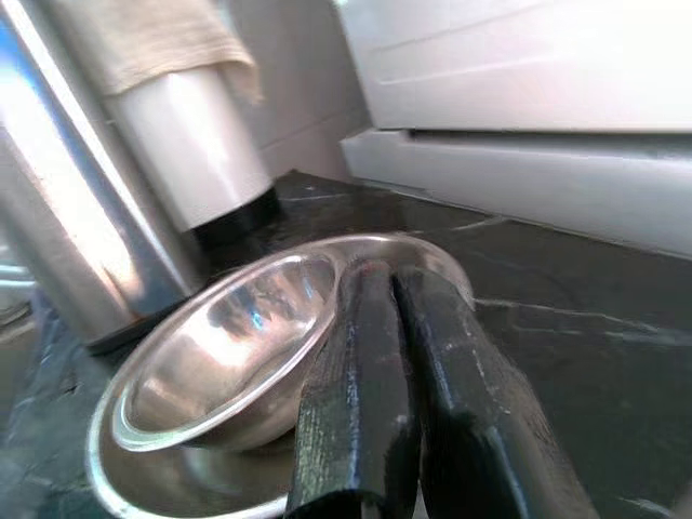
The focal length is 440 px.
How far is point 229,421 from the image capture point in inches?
6.08

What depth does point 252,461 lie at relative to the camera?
173 millimetres

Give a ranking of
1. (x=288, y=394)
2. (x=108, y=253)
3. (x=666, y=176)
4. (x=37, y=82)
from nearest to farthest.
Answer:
(x=288, y=394) → (x=666, y=176) → (x=37, y=82) → (x=108, y=253)

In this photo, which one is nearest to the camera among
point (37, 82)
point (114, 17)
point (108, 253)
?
point (37, 82)

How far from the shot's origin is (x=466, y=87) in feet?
1.162

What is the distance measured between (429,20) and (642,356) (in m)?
0.300

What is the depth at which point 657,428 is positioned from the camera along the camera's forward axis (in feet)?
0.492

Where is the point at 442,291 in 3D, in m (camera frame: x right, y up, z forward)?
(0.019, -0.007, 0.080)

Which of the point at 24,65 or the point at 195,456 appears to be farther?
the point at 24,65

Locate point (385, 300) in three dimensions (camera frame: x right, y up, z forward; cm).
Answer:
(0.8, -0.9, 7.6)

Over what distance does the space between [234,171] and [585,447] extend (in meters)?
0.400

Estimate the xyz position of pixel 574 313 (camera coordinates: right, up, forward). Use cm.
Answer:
(11.4, -3.0, 21.0)

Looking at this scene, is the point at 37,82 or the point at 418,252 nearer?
the point at 418,252

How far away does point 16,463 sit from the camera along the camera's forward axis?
254mm

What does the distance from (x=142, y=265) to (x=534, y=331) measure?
278 millimetres

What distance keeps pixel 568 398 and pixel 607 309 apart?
58 mm

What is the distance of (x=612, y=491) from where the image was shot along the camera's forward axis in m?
0.138

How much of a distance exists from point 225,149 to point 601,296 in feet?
1.211

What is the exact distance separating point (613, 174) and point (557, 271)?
0.085 m

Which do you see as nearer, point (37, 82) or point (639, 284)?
point (639, 284)

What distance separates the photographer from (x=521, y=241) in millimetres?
279

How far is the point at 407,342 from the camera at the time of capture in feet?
0.245

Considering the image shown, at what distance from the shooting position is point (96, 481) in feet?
0.528
